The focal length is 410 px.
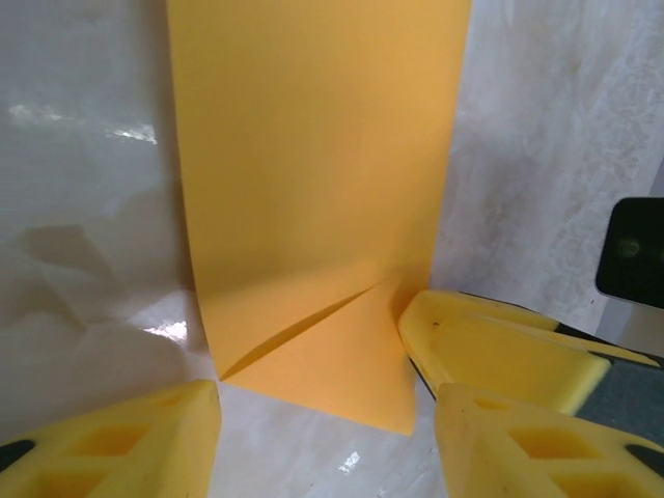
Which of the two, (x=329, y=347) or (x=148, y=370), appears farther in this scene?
(x=329, y=347)

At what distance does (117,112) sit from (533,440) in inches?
3.59

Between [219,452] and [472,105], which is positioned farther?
[472,105]

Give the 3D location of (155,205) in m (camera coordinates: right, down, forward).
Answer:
(-0.032, -0.009, 0.077)

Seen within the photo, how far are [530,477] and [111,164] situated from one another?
8.1cm

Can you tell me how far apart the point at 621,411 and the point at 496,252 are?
12.5 cm

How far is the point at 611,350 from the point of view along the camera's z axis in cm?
9.3

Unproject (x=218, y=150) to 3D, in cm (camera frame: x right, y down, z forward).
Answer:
(-2.1, -2.0, 8.0)

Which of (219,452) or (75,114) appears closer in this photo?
(75,114)

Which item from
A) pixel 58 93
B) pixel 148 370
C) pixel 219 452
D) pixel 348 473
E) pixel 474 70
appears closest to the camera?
pixel 58 93

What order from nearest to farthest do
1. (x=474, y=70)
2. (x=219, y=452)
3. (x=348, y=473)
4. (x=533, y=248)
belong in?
(x=219, y=452) → (x=474, y=70) → (x=348, y=473) → (x=533, y=248)

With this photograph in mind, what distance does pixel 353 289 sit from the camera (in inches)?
4.87

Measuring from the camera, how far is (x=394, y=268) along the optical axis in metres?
0.14

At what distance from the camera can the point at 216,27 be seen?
0.241ft

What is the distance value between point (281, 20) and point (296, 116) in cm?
1.9

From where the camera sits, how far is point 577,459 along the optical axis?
0.199ft

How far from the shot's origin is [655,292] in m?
0.15

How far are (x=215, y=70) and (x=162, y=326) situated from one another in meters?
0.05

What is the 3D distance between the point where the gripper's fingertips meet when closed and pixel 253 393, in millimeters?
29

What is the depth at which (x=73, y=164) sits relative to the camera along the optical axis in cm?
6.6

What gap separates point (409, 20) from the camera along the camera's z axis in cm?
10.6

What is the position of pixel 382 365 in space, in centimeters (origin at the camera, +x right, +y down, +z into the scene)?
(2.1, 4.2, 15.0)

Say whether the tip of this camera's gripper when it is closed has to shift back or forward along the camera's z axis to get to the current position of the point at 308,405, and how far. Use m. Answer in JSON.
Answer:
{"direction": "forward", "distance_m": 0.037}

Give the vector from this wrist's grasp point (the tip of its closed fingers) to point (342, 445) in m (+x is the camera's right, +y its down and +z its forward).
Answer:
(0.006, 0.041, 0.064)

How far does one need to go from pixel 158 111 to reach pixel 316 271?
0.06 meters

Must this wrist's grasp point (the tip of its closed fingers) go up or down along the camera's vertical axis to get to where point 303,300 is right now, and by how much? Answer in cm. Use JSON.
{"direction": "up", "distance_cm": 2.1}

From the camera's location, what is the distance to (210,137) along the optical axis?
79 millimetres
